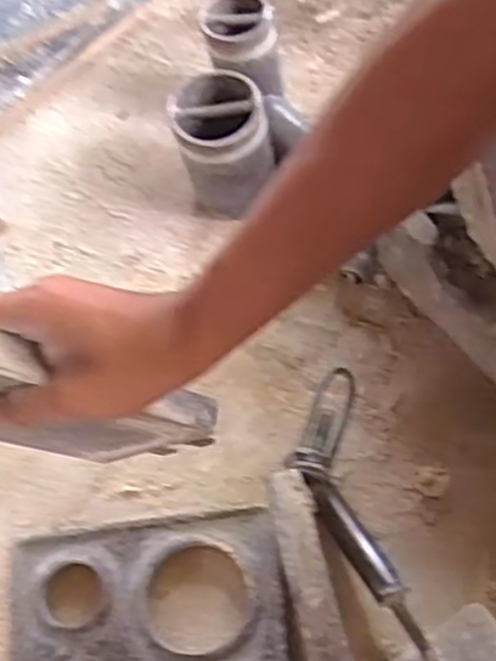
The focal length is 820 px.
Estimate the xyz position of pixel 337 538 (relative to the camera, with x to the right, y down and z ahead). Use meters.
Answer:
(0.065, 0.150, 0.584)

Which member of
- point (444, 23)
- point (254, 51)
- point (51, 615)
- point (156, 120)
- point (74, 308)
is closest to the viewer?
point (444, 23)

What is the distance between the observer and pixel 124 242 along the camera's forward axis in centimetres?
74.4

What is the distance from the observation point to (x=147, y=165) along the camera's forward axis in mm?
775

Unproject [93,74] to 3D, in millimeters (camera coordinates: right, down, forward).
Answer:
(-151, -252, 833)

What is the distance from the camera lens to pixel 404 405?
0.65 m

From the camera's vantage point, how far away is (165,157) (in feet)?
2.53

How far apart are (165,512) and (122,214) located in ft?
0.91

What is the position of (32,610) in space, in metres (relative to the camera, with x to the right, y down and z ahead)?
(-0.155, 0.203, 0.602)

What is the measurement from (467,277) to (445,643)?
26.5cm

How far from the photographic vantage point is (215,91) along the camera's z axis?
677 millimetres

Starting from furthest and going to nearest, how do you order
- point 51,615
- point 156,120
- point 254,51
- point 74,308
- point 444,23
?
1. point 156,120
2. point 254,51
3. point 51,615
4. point 74,308
5. point 444,23

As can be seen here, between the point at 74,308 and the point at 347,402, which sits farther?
the point at 347,402

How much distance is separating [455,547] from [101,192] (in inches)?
17.33

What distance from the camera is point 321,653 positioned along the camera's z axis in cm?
47.9

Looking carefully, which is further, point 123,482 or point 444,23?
point 123,482

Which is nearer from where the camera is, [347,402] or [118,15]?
[347,402]

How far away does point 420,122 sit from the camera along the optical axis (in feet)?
1.19

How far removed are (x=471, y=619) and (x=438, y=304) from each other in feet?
0.77

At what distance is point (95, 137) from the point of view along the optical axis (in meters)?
0.80

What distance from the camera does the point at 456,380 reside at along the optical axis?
0.65m

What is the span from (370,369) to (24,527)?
29.9 cm

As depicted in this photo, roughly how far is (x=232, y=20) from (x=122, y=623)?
1.599 ft
